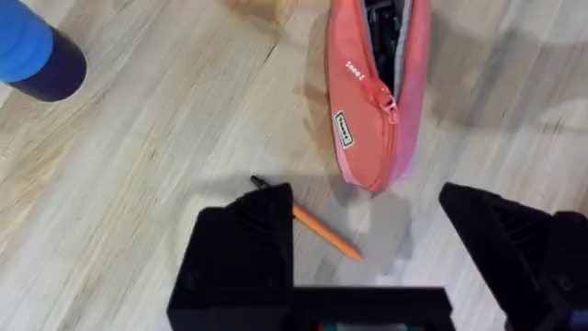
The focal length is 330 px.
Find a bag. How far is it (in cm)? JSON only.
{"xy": [378, 32], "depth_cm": 35.1}
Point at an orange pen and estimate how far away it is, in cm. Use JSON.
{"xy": [305, 217], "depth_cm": 35.8}
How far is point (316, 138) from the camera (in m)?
0.379
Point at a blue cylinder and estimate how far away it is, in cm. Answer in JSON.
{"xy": [41, 58], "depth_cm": 31.8}
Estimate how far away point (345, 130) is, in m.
0.340
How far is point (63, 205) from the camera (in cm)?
36.0
